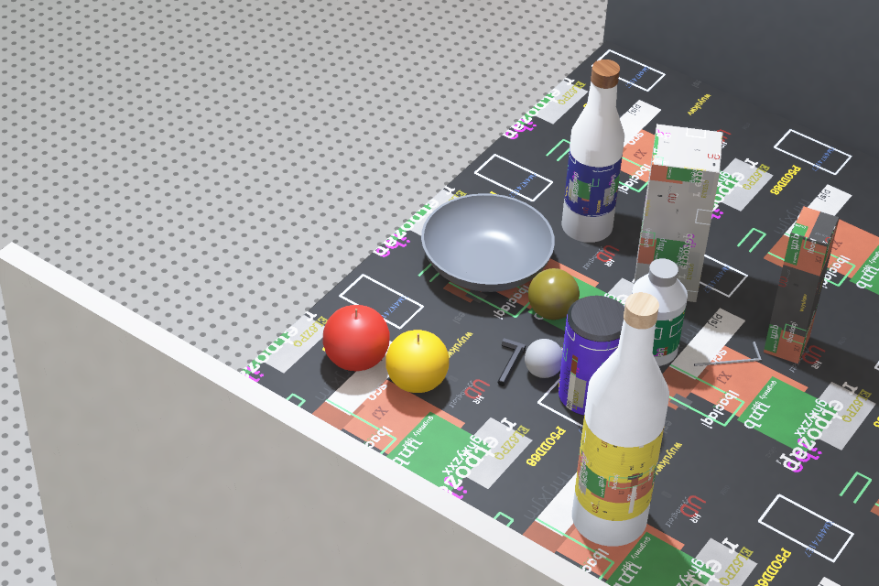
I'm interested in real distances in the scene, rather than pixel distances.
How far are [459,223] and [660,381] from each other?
1.628 ft

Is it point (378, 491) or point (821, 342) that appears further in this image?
point (821, 342)

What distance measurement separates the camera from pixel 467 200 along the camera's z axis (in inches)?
83.96

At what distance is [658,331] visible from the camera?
1.966 metres

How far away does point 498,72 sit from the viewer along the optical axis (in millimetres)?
3719

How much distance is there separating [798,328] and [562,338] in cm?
25.6

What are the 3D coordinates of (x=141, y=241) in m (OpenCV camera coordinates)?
(-0.539, -0.093, 3.331)

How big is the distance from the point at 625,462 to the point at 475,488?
19.8 cm

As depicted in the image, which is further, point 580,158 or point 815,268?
point 580,158

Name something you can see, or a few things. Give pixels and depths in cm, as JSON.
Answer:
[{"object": "bowl", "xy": [487, 242], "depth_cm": 213.0}, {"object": "ball", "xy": [553, 293], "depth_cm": 200.9}]

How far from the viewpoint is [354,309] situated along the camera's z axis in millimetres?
1959

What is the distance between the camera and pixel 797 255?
75.36 inches

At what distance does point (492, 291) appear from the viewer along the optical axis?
2.049 metres

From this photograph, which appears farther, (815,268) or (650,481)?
(815,268)

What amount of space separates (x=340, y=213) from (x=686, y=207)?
1.491m

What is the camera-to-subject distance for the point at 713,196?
1.964 metres

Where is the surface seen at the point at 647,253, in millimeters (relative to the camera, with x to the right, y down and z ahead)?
(230, -44, 2035)

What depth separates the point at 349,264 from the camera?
3306 mm
